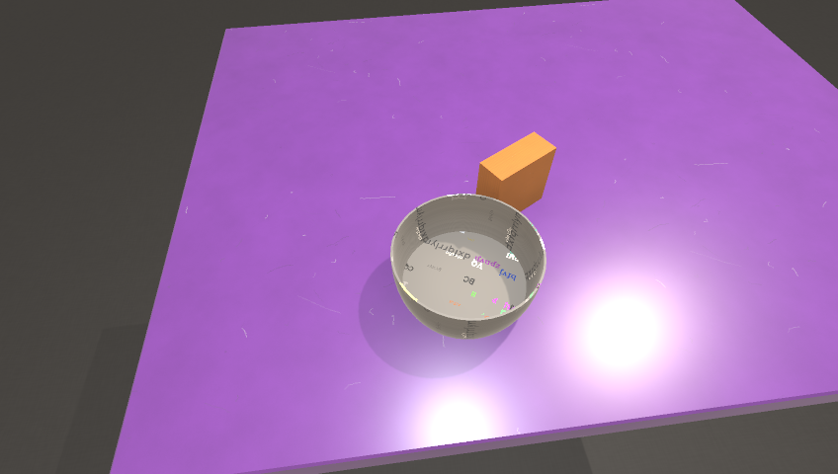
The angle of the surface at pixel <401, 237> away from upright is 4°.
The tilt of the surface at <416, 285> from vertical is 90°.
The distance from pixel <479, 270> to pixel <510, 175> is 89 mm.
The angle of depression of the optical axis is 53°.
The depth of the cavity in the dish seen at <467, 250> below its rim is 45 mm.
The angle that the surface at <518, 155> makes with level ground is 0°.
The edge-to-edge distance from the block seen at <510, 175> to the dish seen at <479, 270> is 5 mm.
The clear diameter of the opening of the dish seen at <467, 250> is 123 mm.
